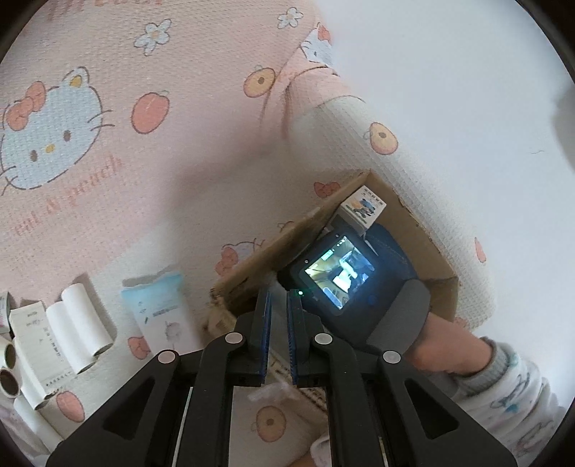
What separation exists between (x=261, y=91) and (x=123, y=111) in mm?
253

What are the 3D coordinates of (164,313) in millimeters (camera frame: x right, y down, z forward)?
(-149, 93, 235)

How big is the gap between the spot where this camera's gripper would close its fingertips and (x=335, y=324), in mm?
55

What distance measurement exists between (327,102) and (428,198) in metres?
0.22

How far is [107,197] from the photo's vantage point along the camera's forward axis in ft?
0.83

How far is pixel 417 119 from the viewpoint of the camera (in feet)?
1.02

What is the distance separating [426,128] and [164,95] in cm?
44.4

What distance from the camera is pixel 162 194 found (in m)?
0.32

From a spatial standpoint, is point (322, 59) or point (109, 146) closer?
point (109, 146)

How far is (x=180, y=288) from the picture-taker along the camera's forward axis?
0.877 ft

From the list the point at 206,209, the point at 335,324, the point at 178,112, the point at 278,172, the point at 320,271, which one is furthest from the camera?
the point at 278,172

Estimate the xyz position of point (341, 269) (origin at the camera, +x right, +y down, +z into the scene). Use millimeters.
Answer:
(50, 26, 186)

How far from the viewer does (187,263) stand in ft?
1.03

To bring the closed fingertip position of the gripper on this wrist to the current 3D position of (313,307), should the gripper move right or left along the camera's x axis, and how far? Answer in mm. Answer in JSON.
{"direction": "right", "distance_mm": 23}

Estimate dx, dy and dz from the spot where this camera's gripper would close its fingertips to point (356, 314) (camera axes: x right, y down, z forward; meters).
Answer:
(0.057, 0.025, 0.030)

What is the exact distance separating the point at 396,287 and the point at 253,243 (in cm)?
25.1

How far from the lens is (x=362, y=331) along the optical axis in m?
0.15

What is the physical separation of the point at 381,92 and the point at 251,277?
16.08 inches

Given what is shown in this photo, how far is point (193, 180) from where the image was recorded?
1.175 ft

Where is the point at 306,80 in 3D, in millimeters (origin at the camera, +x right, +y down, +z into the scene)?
(38, -270, 305)

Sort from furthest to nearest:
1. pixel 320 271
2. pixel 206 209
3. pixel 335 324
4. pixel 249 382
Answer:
pixel 206 209
pixel 320 271
pixel 335 324
pixel 249 382

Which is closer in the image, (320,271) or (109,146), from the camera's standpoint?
(320,271)

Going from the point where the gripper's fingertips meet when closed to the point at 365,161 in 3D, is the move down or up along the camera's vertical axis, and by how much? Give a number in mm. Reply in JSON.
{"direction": "up", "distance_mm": 154}

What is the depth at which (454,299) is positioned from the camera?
25.7 cm

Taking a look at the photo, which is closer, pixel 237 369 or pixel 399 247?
pixel 237 369

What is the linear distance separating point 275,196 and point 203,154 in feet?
0.53

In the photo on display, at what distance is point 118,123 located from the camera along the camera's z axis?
0.21 meters
